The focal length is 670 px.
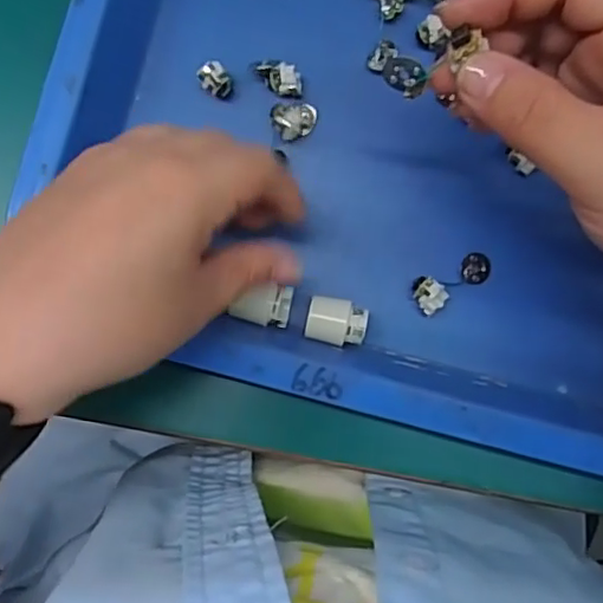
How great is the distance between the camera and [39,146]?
286 mm

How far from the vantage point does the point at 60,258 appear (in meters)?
0.20

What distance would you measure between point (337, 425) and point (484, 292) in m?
0.15

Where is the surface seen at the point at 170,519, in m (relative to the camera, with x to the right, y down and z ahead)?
(-0.050, 0.083, 0.259)

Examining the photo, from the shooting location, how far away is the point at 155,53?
32.5 centimetres

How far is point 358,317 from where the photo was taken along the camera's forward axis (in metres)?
0.30

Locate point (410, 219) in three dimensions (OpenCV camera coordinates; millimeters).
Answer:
(52, -39, 321)

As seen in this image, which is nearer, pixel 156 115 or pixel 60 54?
pixel 60 54

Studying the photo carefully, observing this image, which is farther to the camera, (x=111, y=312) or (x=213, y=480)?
(x=213, y=480)

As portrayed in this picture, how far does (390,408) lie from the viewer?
0.939ft

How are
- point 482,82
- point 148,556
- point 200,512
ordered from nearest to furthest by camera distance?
point 482,82 < point 148,556 < point 200,512

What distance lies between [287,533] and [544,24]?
8.85 inches

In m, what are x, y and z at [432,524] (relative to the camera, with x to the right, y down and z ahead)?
(0.053, 0.090, 0.273)

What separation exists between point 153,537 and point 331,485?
0.346ft

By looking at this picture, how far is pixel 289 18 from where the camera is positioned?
0.33 metres

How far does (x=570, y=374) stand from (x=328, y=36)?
0.20m

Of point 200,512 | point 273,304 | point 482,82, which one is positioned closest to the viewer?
point 482,82

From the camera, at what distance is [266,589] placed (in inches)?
7.83

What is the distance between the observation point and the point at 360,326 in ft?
0.98

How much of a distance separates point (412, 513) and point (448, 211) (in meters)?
0.14

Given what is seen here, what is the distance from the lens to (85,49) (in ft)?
0.95

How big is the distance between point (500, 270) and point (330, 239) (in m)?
0.08
